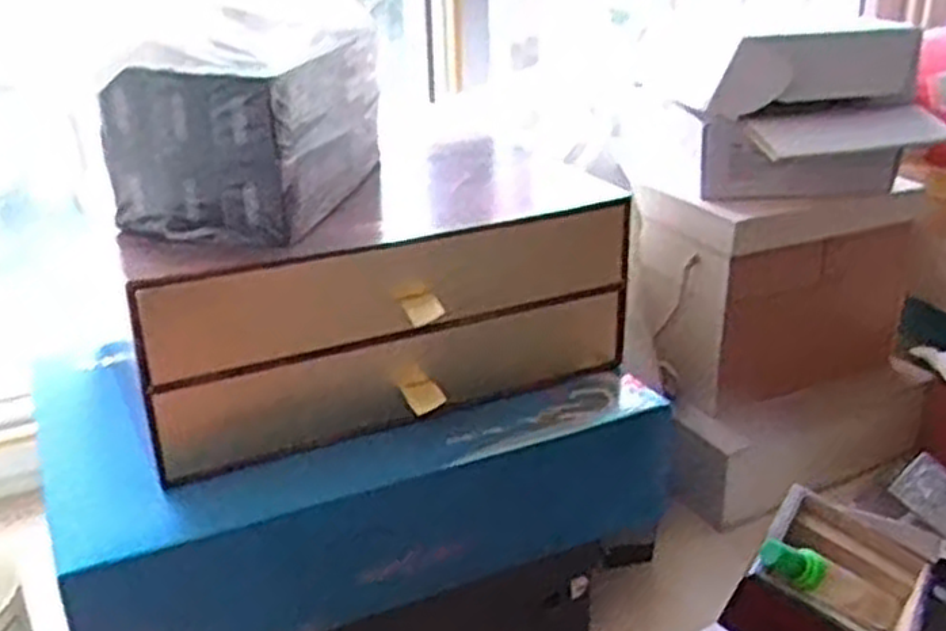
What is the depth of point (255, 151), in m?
0.54
